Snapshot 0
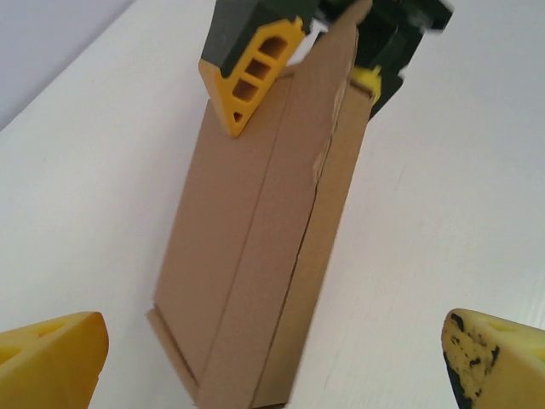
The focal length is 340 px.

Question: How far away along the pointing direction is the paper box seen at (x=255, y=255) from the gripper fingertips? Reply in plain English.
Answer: 37 mm forward.

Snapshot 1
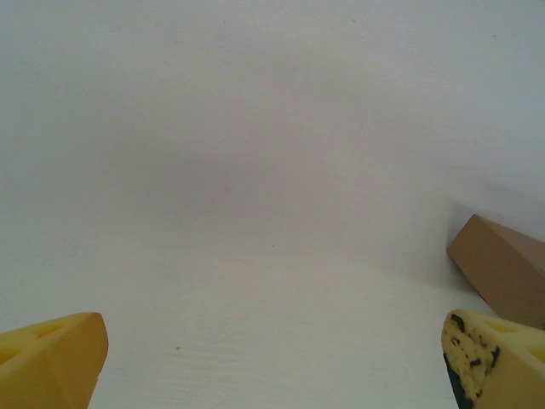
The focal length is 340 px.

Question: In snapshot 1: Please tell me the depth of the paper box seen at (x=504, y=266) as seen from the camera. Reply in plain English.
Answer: 228 mm.

